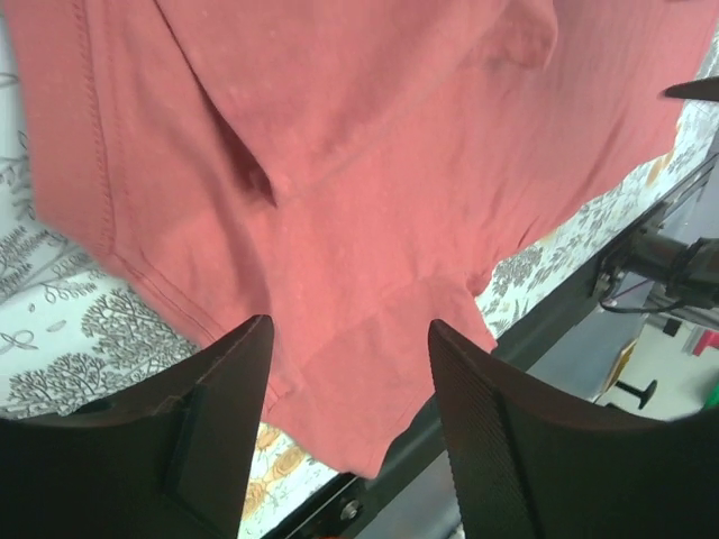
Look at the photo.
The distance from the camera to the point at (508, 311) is 0.444m.
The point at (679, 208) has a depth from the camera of 0.733m.
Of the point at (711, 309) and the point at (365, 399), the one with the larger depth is the point at (711, 309).
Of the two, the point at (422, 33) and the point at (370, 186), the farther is the point at (370, 186).
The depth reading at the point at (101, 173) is 0.147m.
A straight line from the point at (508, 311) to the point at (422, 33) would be 0.318m long.
